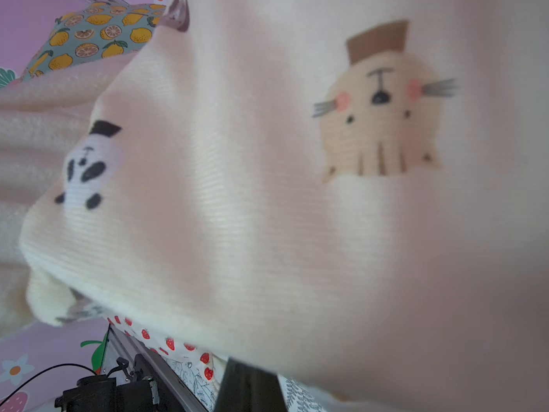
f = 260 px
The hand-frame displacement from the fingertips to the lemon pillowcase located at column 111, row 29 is 14 centimetres left, 12 centimetres up and 25 centimetres forward.
